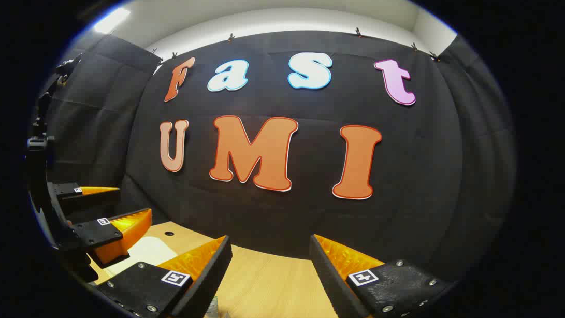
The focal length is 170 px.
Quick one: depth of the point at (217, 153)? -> The scene depth at the point at (217, 153) is 67.1 cm.
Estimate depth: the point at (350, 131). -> The point at (350, 131) sits 55.8 cm from the camera.
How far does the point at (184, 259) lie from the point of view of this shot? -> The range from the camera to the point at (184, 259) is 8.4 cm.
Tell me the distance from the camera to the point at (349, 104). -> Along the camera's viewing axis, the point at (349, 104) is 56.1 cm out.
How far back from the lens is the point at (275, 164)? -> The estimated depth of the point at (275, 164) from the camera is 61.6 cm.
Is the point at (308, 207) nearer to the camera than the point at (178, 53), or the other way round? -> Between the point at (308, 207) and the point at (178, 53), the nearer to the camera turns out to be the point at (308, 207).
